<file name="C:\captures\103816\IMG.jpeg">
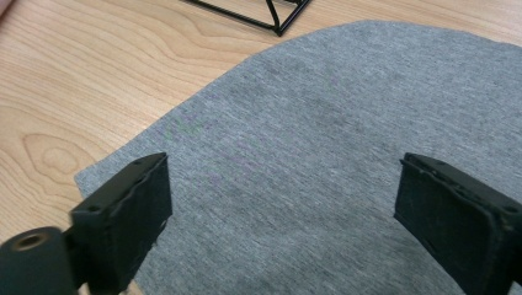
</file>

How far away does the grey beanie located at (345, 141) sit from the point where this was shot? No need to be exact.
Approximately 14 centimeters
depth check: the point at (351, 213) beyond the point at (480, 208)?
Yes
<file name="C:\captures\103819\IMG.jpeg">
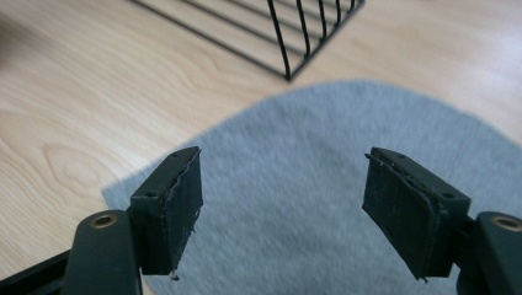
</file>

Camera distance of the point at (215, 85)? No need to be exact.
Approximately 20 centimeters
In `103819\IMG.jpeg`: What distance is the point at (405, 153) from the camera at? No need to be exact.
Approximately 18 centimeters
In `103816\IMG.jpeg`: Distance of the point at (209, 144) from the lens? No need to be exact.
Approximately 14 centimeters
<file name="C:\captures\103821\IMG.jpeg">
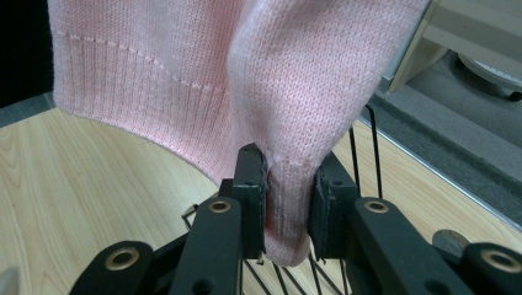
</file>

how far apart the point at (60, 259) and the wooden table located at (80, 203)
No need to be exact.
Approximately 7 centimeters
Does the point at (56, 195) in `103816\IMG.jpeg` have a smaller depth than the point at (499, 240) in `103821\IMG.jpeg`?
Yes
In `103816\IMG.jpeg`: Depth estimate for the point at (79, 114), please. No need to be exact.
Approximately 16 centimeters
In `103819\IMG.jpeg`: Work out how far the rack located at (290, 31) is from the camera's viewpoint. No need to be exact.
Approximately 25 centimeters
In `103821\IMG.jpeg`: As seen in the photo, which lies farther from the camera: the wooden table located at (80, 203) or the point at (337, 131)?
The wooden table located at (80, 203)
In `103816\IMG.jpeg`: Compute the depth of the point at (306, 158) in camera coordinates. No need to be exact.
Approximately 13 centimeters
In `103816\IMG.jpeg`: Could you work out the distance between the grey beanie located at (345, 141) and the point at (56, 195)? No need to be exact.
Approximately 15 centimeters
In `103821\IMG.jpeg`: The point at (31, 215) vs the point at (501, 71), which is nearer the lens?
The point at (31, 215)
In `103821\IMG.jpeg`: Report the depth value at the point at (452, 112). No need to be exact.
Approximately 132 centimeters
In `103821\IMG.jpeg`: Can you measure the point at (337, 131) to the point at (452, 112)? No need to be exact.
Approximately 156 centimeters
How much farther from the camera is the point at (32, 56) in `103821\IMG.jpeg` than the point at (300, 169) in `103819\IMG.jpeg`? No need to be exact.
94 centimeters
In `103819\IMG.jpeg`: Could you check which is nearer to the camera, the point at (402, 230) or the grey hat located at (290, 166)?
The point at (402, 230)
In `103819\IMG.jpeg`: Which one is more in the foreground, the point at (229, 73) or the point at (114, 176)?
The point at (114, 176)
